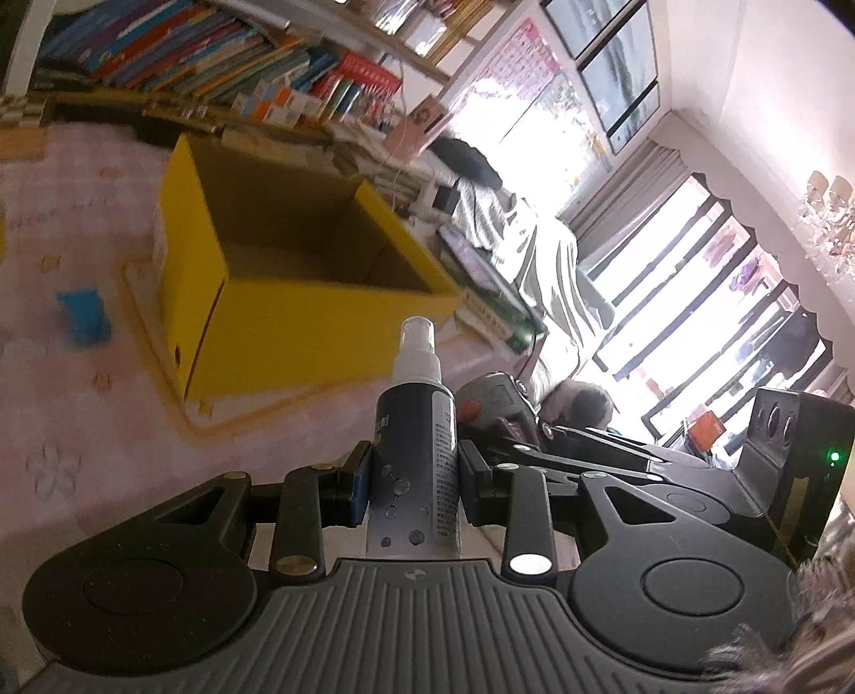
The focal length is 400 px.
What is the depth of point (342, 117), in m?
0.810
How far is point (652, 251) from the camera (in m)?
3.482
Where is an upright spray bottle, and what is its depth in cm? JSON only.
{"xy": [417, 443], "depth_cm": 12.2}
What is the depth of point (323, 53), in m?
0.696
